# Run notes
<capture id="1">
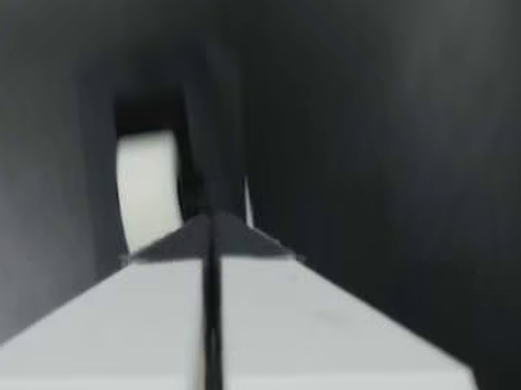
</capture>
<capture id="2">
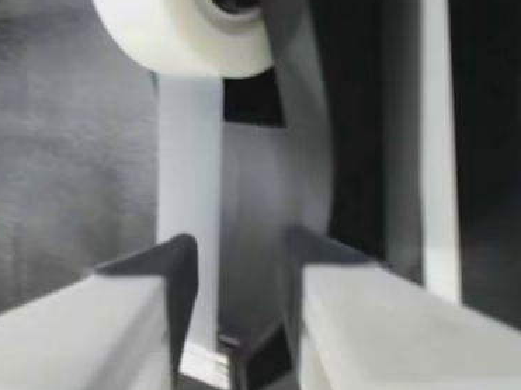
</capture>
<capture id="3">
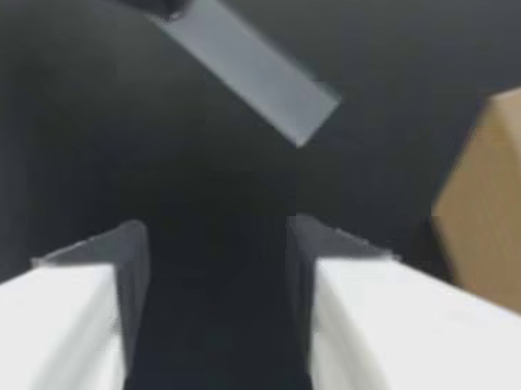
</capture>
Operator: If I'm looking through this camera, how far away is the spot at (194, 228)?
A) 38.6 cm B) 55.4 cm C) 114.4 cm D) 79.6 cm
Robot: A
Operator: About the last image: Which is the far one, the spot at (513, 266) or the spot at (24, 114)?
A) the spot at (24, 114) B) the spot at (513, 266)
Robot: A
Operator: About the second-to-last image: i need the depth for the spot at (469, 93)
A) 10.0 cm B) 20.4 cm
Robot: B
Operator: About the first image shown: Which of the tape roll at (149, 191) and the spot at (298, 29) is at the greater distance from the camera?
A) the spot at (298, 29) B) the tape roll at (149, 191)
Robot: A
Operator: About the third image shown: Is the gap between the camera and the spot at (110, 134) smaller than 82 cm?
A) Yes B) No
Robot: A
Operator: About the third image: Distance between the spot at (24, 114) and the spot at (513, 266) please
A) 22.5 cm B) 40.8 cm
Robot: A
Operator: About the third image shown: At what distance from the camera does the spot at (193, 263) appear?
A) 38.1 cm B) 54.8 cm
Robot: A
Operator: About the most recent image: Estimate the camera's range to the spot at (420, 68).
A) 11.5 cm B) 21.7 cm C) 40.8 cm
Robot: C
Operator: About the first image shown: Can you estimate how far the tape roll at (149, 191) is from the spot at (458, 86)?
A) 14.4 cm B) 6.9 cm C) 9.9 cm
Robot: A
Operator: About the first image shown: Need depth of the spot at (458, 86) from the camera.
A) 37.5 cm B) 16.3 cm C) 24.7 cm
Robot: A
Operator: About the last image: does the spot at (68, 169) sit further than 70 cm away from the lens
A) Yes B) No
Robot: B
